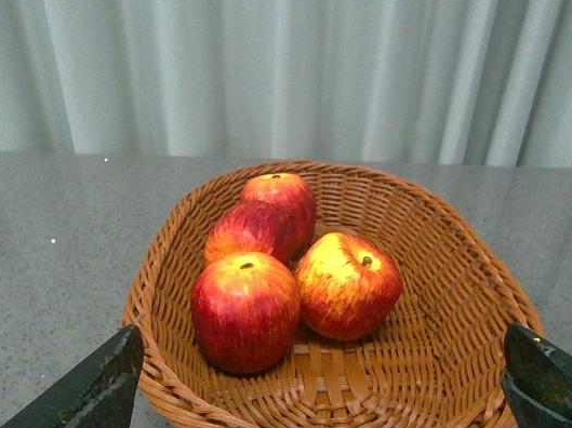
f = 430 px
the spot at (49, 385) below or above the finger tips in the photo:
below
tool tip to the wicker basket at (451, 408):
17.8 cm
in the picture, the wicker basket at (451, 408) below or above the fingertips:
below
